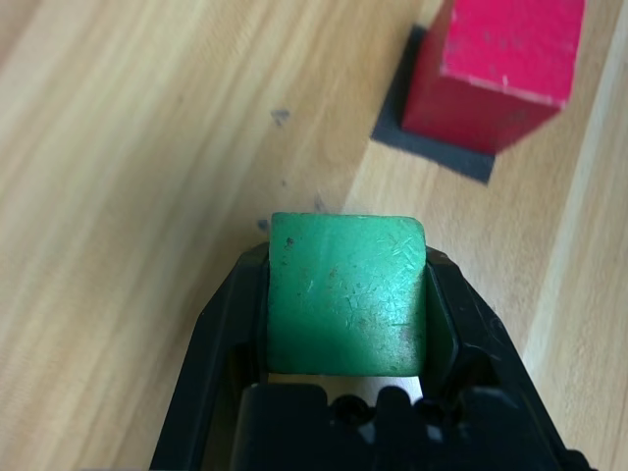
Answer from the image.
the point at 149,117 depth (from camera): 0.145 m.
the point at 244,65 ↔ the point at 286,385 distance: 0.129 m.
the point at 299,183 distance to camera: 0.144 m.
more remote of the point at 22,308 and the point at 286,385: The point at 22,308.
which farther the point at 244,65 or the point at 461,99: The point at 244,65.
